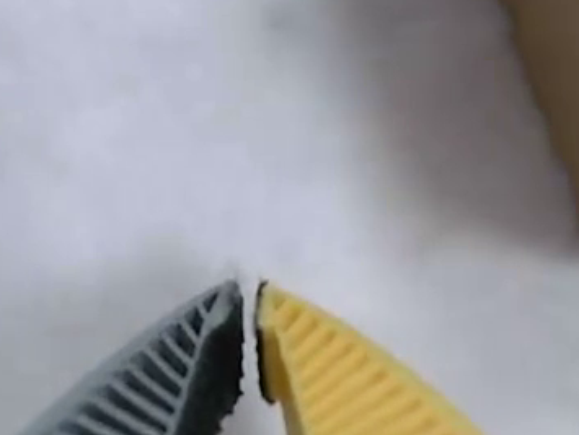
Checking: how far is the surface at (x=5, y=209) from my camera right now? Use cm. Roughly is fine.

It's roughly 17 cm from the lens.

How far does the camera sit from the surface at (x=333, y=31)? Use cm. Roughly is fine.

About 16 cm from the camera.

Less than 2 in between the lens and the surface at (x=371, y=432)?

no

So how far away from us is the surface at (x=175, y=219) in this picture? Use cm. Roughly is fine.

About 16 cm.

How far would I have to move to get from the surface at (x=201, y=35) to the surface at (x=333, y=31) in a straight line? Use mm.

About 30 mm apart.

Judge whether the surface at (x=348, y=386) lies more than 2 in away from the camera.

yes

